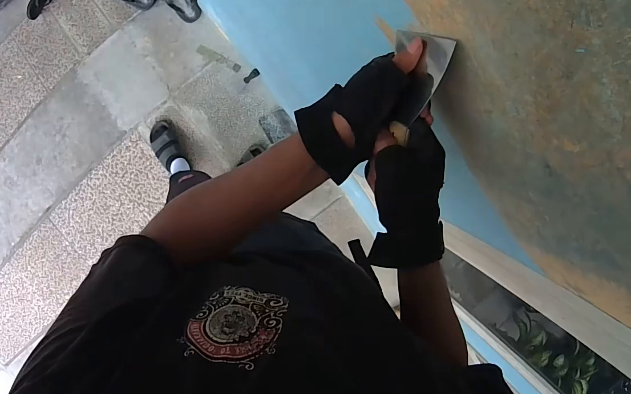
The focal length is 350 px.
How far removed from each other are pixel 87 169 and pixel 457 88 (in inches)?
57.82

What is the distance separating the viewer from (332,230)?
1.745m

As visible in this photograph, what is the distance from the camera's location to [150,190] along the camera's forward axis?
1.388 meters

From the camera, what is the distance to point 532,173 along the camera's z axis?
0.306 m

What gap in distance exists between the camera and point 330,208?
1.627 m

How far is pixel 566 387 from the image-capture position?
2204mm

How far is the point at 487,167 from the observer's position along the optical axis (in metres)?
0.383

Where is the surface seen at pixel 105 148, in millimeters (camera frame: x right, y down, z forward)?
(-876, -200, 1273)

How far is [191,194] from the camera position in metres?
0.373

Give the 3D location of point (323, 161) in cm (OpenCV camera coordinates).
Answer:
(0.9, -3.6, 35.9)

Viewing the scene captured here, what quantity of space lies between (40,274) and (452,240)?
5.781ft

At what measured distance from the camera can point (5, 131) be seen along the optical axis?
3.603ft

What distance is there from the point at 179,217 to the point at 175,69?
45.29 inches

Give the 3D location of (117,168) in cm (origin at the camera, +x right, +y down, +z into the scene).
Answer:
(-83.8, -11.9, 132.4)

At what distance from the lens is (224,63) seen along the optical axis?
1.328 meters
